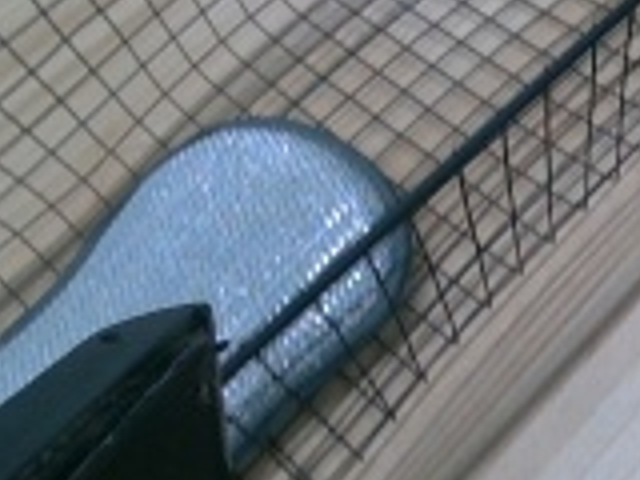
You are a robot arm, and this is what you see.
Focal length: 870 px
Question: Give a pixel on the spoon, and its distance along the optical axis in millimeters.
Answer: I can't answer that: there isn't a spoon in the photo.

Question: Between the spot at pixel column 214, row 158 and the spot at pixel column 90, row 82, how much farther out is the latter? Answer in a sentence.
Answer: The difference in camera distance, the spot at pixel column 90, row 82 minus the spot at pixel column 214, row 158, is 63 millimeters.

